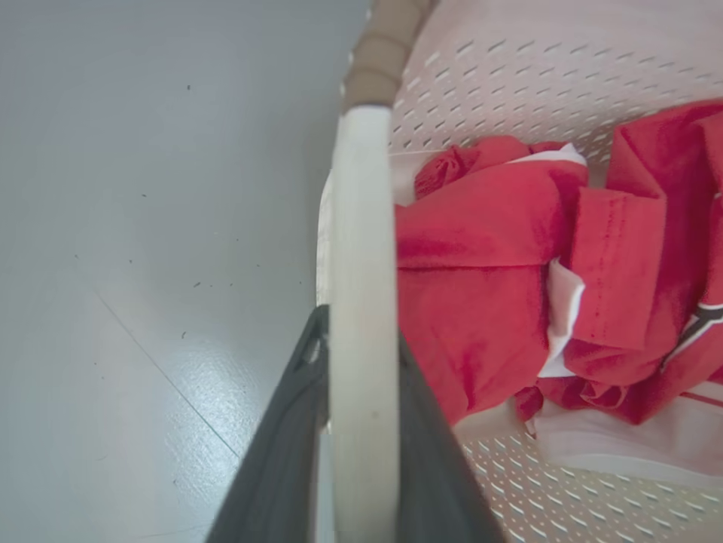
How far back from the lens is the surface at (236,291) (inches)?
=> Around 8.6 in
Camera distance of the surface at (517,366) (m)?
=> Around 0.151 m
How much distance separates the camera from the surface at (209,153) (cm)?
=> Around 21.3 cm
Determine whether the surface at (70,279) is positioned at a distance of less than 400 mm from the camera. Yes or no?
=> Yes
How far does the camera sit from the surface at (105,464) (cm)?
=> Around 20.1 cm
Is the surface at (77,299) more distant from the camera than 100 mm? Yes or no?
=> Yes
